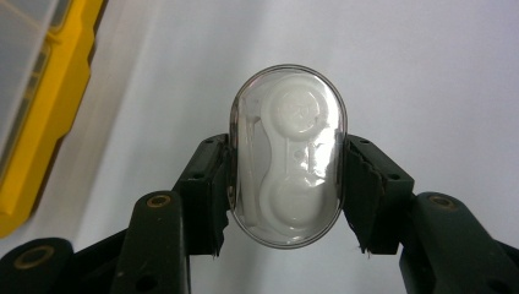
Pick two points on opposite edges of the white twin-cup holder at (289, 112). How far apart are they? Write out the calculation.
True size ≈ 3.4 cm
Edges: (232, 155), (342, 157)
Size in pixels = √((342 − 232)² + (157 − 155)²) = 110 px
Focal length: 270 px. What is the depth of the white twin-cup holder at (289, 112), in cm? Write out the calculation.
Depth = focal length × true size / size in pixels = 270 × 3.4 / 110 = 8.3 cm
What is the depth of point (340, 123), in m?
0.083
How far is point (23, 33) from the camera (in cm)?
16.6
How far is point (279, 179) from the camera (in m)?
0.079
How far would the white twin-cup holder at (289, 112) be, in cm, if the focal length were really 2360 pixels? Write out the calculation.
Depth = focal length × true size / size in pixels = 2360 × 3.4 / 110 = 72.9 cm
